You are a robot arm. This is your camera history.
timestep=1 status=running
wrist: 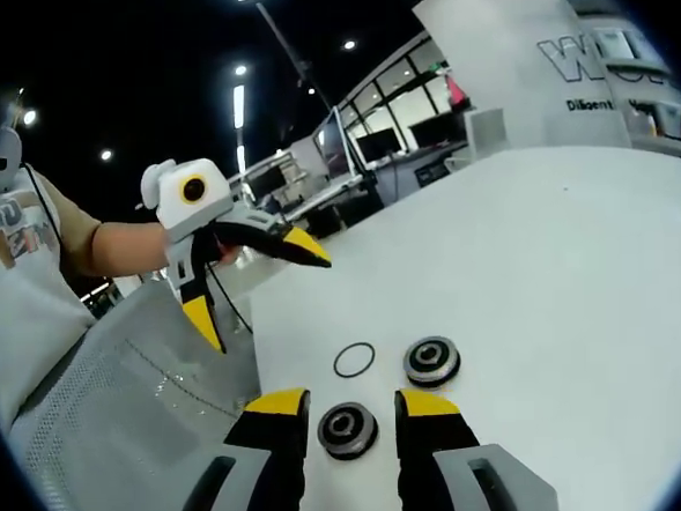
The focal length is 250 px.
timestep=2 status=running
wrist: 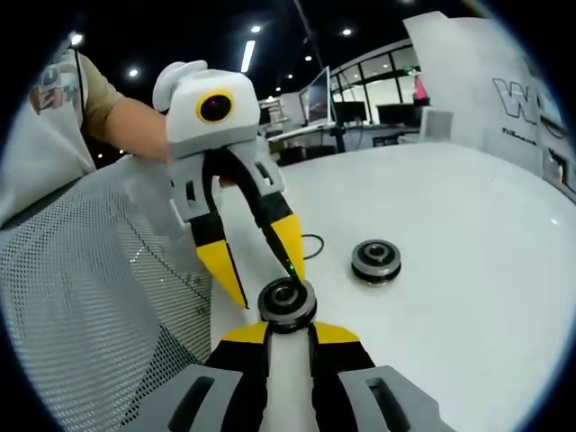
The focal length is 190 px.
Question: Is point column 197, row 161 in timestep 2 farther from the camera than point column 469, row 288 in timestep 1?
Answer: nope

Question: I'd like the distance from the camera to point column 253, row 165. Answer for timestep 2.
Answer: approximately 0.146 m

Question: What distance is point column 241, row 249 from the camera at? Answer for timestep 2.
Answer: approximately 0.227 m

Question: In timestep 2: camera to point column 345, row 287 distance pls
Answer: approximately 0.145 m

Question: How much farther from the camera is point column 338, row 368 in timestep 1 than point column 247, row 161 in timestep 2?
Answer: 0.071 m

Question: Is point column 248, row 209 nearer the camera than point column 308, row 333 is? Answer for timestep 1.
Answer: yep

